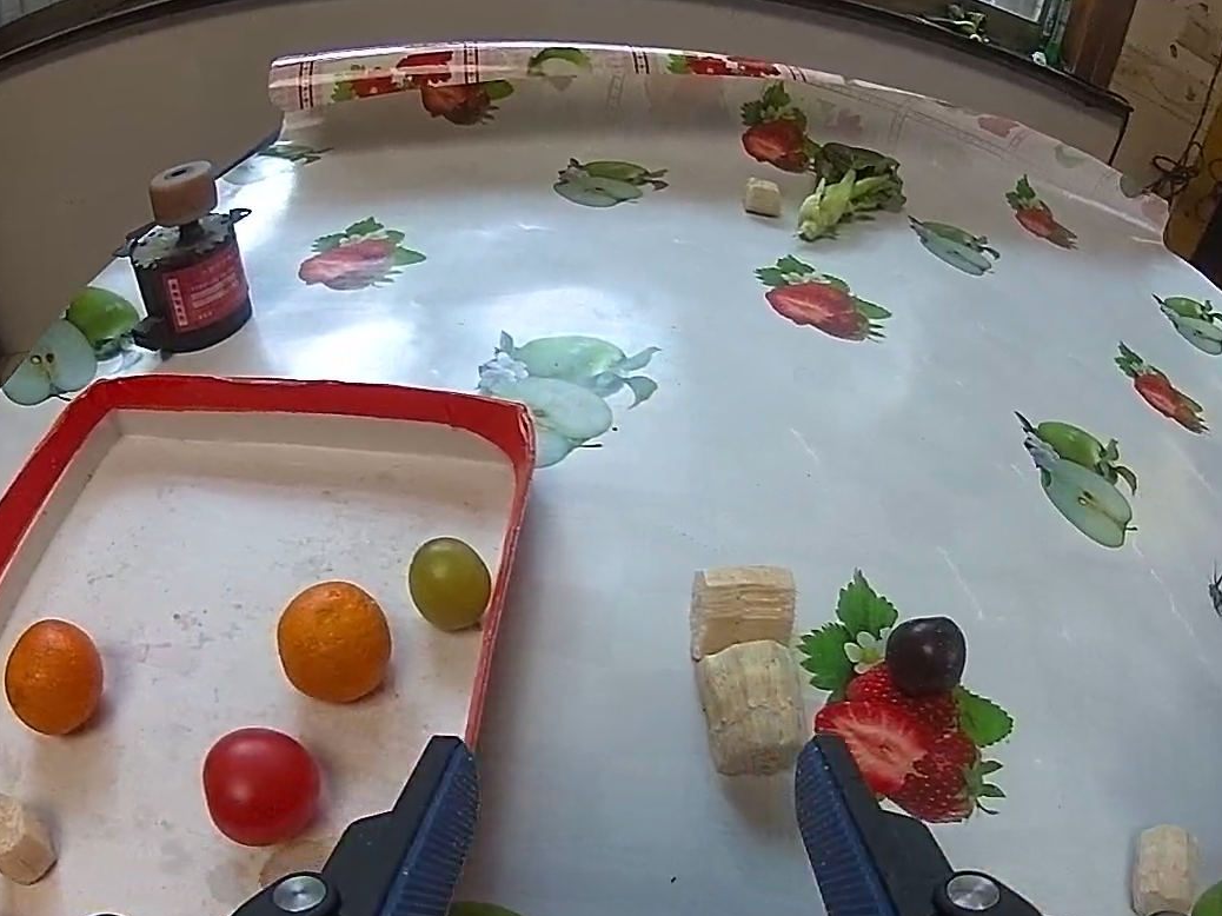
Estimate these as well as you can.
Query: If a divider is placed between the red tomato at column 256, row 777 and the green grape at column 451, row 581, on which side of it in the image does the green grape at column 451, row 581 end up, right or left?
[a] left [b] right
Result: b
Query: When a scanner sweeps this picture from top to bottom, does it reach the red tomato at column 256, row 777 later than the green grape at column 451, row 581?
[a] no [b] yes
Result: b
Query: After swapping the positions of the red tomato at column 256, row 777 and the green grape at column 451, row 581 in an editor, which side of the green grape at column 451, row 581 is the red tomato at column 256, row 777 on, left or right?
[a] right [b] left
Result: a
